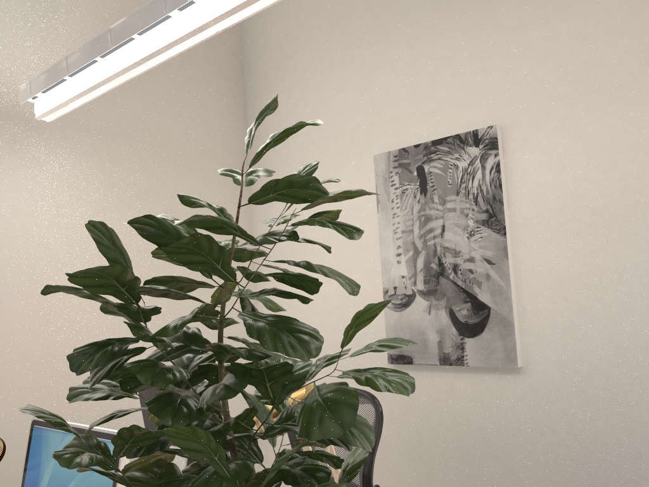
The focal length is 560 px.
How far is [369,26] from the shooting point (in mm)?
3329

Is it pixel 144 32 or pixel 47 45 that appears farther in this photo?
pixel 47 45

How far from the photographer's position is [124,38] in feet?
6.36

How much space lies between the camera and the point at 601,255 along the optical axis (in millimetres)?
2493

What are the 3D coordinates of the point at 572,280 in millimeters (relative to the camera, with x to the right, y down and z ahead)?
(1133, 130, 2565)

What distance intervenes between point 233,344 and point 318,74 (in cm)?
182

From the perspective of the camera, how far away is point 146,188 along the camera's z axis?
10.8 feet

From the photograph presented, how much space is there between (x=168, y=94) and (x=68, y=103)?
3.92 ft

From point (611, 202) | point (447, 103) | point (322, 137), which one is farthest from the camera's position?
point (322, 137)

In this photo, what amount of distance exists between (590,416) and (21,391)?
2611 millimetres

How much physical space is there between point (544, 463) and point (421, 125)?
1.81 meters

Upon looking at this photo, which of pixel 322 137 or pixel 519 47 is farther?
pixel 322 137

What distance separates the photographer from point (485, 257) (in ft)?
9.12

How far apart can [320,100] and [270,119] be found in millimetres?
438

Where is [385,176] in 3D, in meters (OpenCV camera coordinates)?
(0.34, -0.43, 3.17)

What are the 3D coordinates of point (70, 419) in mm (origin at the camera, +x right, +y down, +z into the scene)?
(-1267, 834, 2804)

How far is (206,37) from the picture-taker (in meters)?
1.84

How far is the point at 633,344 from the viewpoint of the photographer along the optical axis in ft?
7.88

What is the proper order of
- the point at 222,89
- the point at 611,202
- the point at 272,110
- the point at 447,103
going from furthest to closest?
the point at 222,89, the point at 447,103, the point at 611,202, the point at 272,110

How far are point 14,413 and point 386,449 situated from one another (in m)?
1.90

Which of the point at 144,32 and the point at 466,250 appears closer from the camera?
the point at 144,32

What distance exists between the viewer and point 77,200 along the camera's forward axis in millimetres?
2948

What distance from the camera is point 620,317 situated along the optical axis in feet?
7.99
